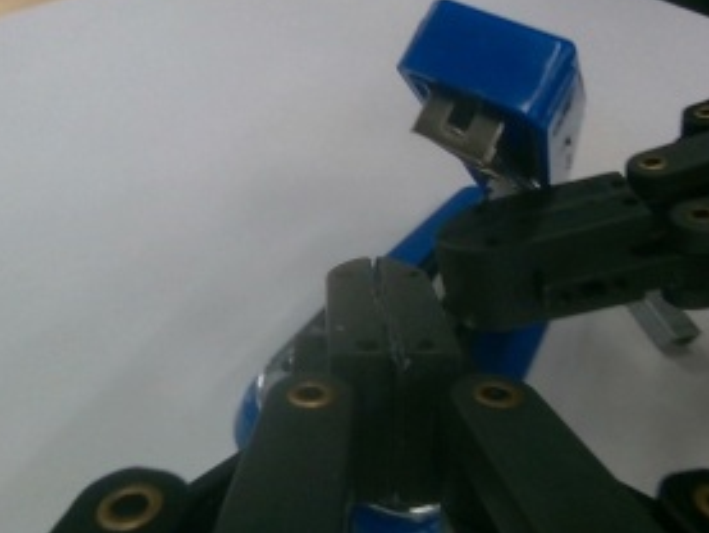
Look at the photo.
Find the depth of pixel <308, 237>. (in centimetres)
19.1 cm.
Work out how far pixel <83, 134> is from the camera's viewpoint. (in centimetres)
20.1 cm.
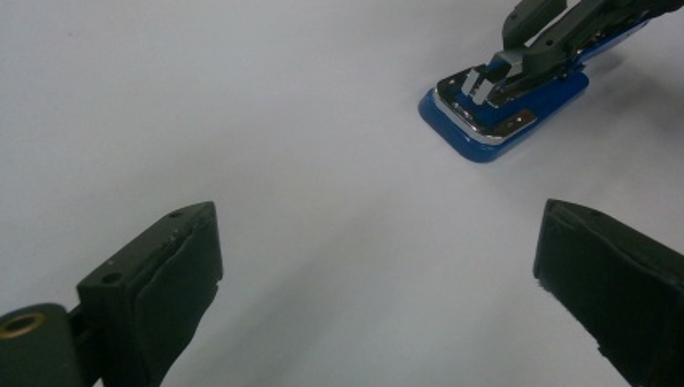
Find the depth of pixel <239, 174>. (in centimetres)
17.4 cm.
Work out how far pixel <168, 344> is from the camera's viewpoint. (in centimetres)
6.6 cm.
